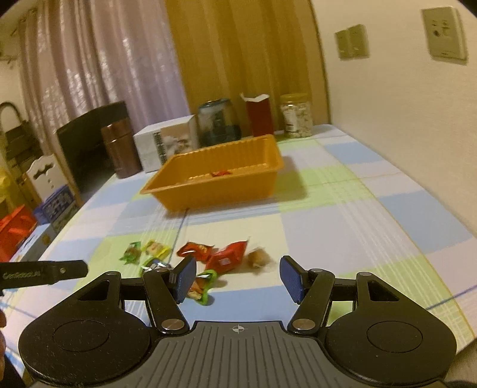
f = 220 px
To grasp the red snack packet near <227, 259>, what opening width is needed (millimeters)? 27 millimeters
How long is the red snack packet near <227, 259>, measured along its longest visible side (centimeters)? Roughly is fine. 5 centimeters
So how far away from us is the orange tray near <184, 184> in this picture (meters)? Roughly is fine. 0.38 meters
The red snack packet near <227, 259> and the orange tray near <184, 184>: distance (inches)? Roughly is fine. 7 inches
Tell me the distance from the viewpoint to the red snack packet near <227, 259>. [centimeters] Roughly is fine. 26 centimeters
